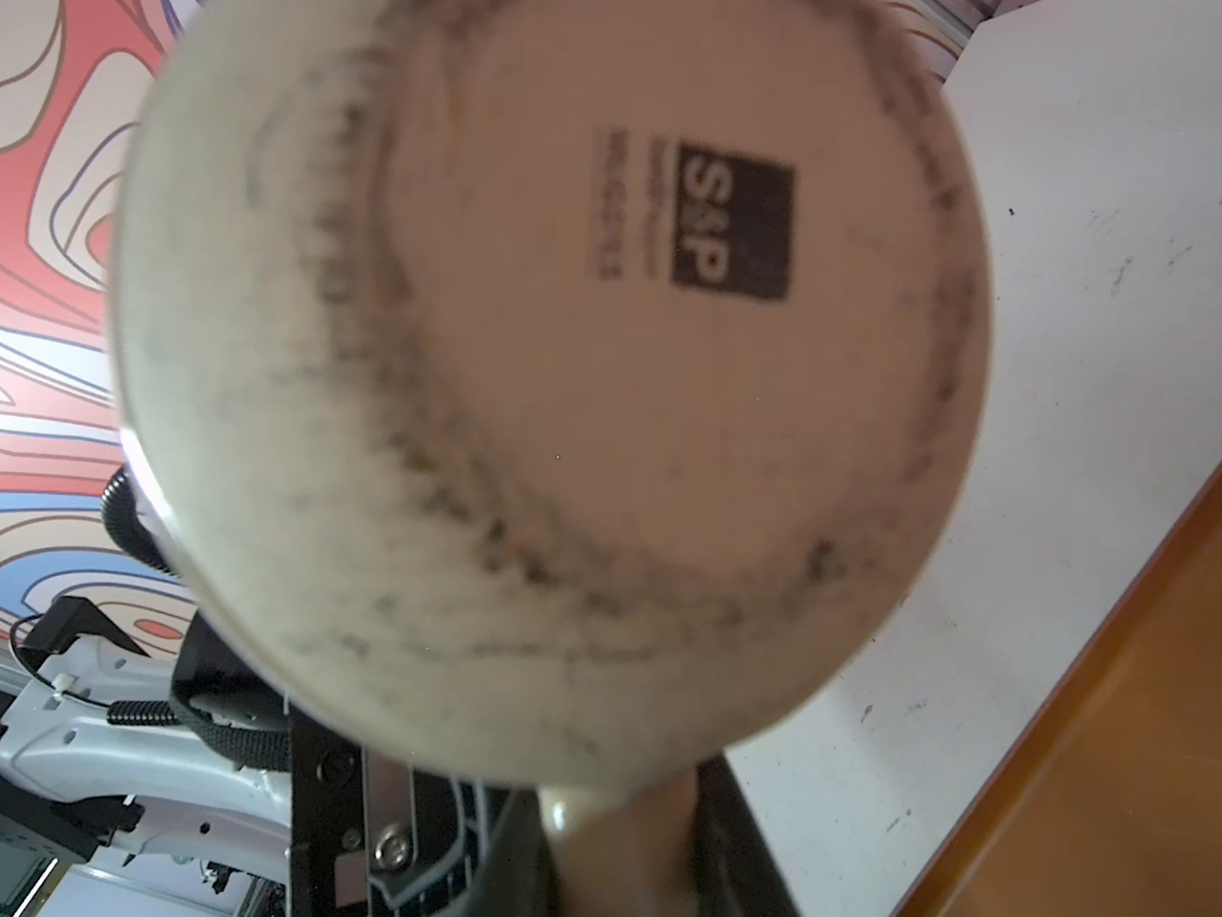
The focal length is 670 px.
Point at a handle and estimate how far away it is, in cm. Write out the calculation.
Location: (613, 822)
Edge pixels: (558, 885), (691, 884)
Size in the image = √((691 - 558)² + (885 - 884)²) = 133 px
Real size ≈ 1.3 cm
Depth = focal length · real size / size in the image = 670 · 1.3 / 133 = 6.5 cm
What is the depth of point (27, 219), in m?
0.618
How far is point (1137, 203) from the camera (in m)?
0.368
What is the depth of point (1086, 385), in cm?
34.5
